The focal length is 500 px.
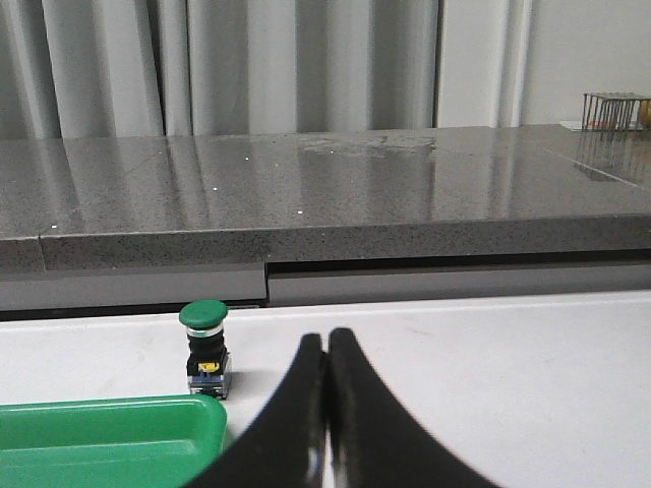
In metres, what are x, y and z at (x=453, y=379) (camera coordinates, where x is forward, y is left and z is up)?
(0.436, -0.113, -0.128)

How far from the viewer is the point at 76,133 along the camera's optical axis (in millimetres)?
1093

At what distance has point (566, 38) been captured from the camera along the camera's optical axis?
3.385ft

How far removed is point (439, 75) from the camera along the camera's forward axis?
1.067 metres

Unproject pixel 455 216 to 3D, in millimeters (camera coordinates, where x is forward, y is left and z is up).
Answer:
(544, -144, 18)

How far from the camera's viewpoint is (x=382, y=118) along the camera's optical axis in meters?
1.120

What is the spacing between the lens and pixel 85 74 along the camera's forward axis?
3.506ft

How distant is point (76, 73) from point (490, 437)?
1.052 meters

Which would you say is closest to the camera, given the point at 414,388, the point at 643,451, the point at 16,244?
the point at 643,451

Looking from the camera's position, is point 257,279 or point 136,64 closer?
point 257,279

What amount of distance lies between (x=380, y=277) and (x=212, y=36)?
0.719 metres

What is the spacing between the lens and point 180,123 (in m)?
1.085

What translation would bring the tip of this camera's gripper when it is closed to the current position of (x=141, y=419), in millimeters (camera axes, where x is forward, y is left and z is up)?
(258, 137, -107)

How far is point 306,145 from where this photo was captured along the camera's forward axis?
95.9cm

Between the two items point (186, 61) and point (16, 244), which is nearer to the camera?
point (16, 244)

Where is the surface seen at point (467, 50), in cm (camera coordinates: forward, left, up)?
(103.6, -29.8, 37.4)

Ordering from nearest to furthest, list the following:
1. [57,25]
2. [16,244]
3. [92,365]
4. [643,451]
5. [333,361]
[333,361]
[643,451]
[92,365]
[16,244]
[57,25]

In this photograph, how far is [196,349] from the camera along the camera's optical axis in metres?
0.400

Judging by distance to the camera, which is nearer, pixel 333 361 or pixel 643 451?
pixel 333 361

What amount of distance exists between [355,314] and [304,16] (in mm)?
724

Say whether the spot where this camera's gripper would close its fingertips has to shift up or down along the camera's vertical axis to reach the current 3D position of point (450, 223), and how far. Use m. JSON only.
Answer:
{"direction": "up", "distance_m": 0.041}

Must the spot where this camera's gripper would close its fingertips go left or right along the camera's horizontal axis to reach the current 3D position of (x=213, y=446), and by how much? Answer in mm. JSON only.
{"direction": "left", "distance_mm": 76}

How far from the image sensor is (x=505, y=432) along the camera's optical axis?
377 millimetres

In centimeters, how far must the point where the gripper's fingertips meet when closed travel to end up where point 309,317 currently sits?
42.8

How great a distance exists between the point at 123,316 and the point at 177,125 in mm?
631

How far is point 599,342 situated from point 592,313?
57mm

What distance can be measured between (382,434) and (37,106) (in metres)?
1.194
